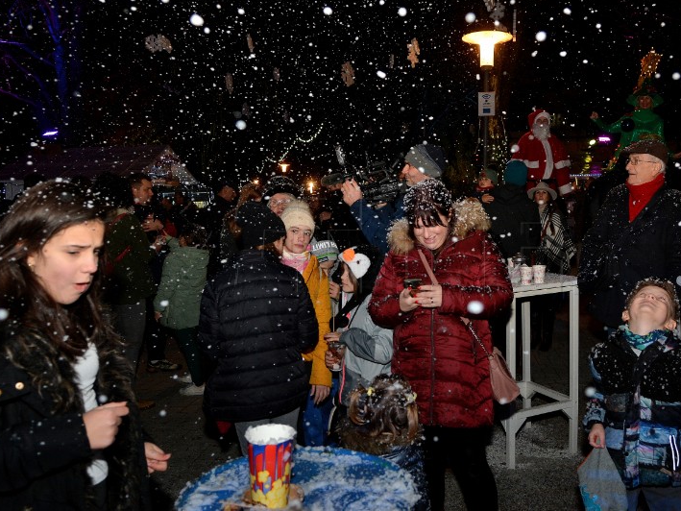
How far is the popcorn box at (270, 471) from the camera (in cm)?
181.3
